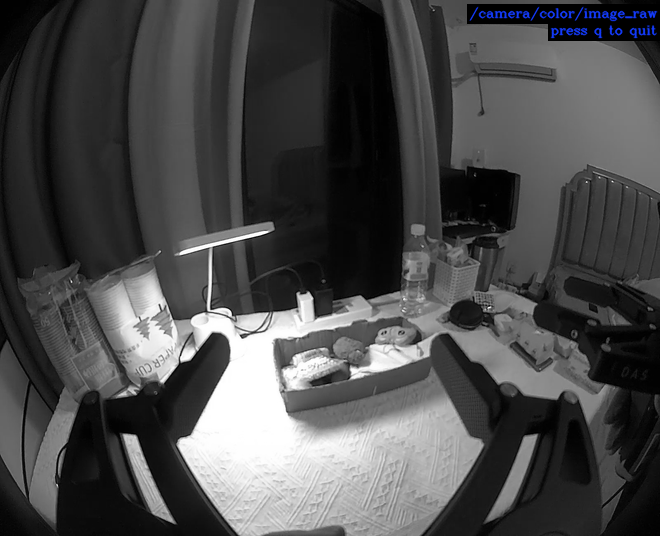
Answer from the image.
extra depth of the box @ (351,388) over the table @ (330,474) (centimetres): 9.8
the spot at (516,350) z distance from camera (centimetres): 41.8
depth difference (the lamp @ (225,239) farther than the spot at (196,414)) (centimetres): 24.6
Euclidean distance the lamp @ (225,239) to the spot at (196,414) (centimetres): 27.7
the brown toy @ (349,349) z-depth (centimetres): 40.7
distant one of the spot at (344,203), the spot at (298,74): spot at (344,203)
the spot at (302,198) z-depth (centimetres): 96.8
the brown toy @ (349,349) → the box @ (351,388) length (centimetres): 7.5
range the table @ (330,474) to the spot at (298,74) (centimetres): 118.7
